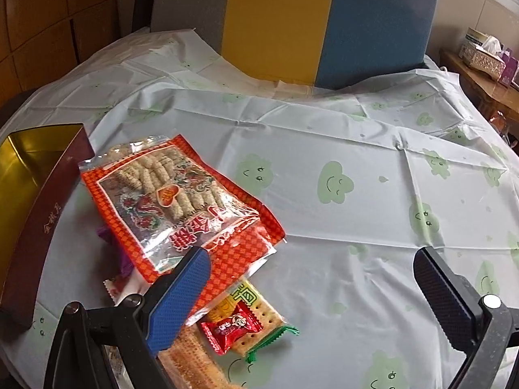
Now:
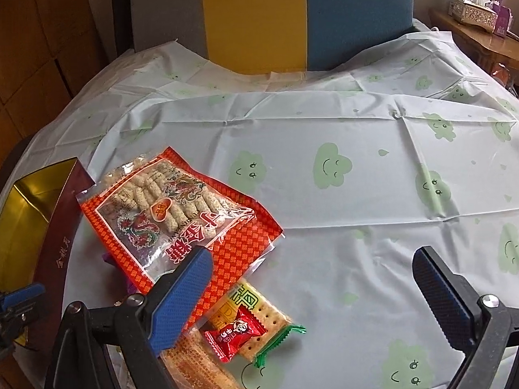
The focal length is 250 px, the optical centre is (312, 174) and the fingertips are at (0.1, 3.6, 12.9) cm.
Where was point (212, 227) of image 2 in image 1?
[219, 222]
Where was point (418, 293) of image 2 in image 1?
[401, 309]
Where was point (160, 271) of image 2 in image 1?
[162, 256]
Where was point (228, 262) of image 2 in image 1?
[231, 258]
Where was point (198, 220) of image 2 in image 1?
[205, 213]
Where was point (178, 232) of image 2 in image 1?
[184, 220]
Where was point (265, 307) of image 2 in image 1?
[263, 306]
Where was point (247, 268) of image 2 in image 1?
[249, 268]
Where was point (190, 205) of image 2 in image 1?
[197, 196]
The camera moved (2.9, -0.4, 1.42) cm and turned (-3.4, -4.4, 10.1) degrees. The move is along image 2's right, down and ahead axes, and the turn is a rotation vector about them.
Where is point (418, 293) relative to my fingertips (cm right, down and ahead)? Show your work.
In image 1: (401, 309)
Lens distortion: too large to triangulate
Depth ≈ 19.1 cm
Right of the camera ≈ 9.5 cm
Down from the camera ≈ 10.6 cm
From the fingertips = (right, down, depth) − fingertips = (9.5, 10.6, 19.1) − (0.1, 3.6, 12.9) = (9.4, 7.0, 6.2) cm
Between the fingers? no
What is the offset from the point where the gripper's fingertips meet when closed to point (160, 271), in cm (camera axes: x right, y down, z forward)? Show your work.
In image 1: (162, 256)
Lens distortion: too large to triangulate
Depth ≈ 16.3 cm
Right of the camera ≈ -12.2 cm
Down from the camera ≈ 7.8 cm
From the fingertips = (right, down, depth) − fingertips = (-12.2, 7.8, 16.3) − (0.1, 3.6, 12.9) = (-12.3, 4.2, 3.4) cm
Between the fingers? no
